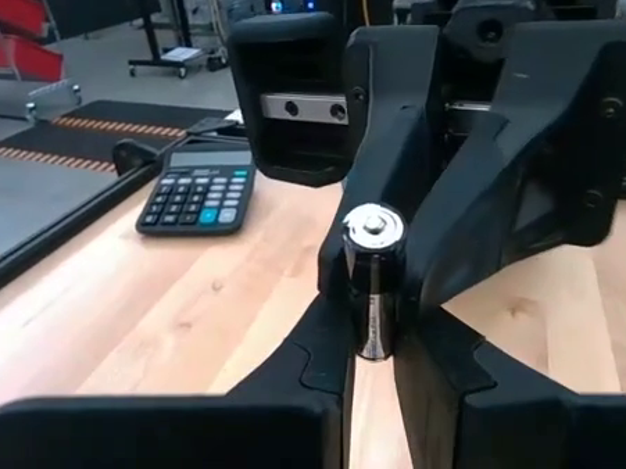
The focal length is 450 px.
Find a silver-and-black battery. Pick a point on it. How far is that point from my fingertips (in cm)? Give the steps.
Where the fingertips would meet: at (381, 303), depth ≈ 11.0 cm
Silver-and-black battery: at (374, 228), depth ≈ 8.5 cm
Ahead = object depth - fingertip depth = 8.5 - 11.0 = -2.5 cm
Right of the fingertips ≈ -0.4 cm
Down from the fingertips ≈ -1.8 cm
Distance = √(ahead² + right² + down²) = √((-2.5)² + (-0.4)² + (-1.8)²) = 3.1 cm
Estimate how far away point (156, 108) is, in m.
3.453
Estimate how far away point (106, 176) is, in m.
2.615
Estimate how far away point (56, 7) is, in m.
3.692
